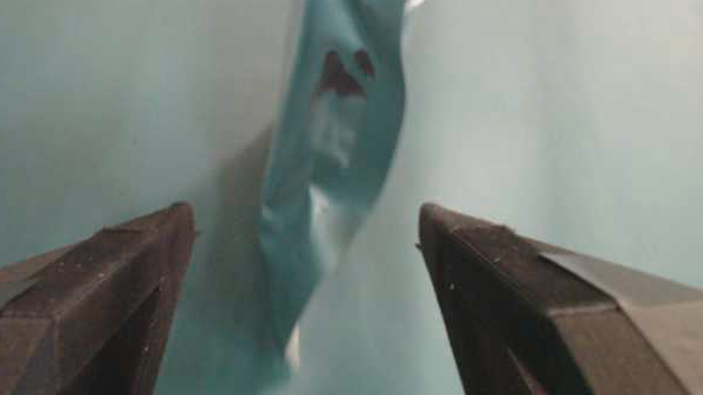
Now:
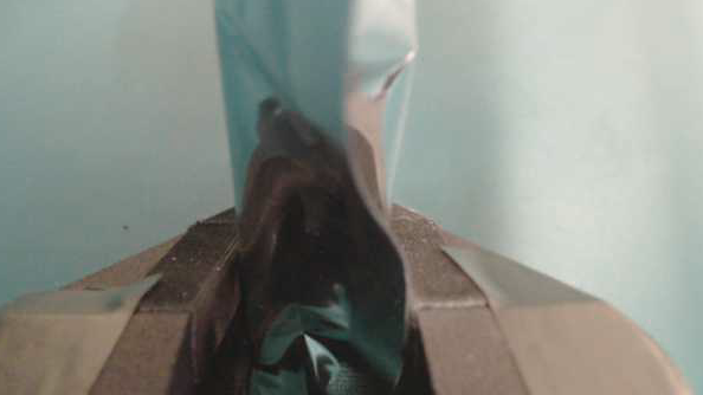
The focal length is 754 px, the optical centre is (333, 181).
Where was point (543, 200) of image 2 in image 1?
[458, 191]
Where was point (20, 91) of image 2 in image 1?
[85, 72]
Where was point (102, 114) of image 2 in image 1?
[144, 94]
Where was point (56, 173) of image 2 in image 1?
[108, 130]
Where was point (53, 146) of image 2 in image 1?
[108, 111]
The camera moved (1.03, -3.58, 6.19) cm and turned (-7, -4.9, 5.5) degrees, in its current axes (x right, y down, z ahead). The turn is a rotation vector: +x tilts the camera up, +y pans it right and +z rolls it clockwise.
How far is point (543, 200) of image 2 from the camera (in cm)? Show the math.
Same point in image 1: (458, 191)
Lens distortion: small
Corrected for the turn = (458, 191) rotated by (7, 4.9, -5.5) degrees = (522, 82)
Disparity in y = 82 - 200 = -118 px
Pixels from centre = 82 - 181 = -99 px
Depth = (focal length * move down - pixels from centre * move ahead) / disparity = (754 * (-3.58) - (-99) * 6.19) / (-118) = (-2699.32 - (-612.81)) / (-118) = -2086.51 / (-118) = 17.7 cm
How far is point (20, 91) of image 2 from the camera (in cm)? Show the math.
Same point in image 1: (85, 72)
Lens distortion: small
Corrected for the turn = (85, 72) rotated by (7, 4.9, -5.5) degrees = (136, 1)
Disparity in x = 136 - 20 = 116 px
Pixels from centre = 136 - 333 = -197 px
Depth = (focal length * move right - pixels from centre * move ahead) / disparity = (754 * 1.03 - (-197) * 6.19) / 116 = (776.62 - (-1219.43)) / 116 = 1996.05 / 116 = 17.2 cm
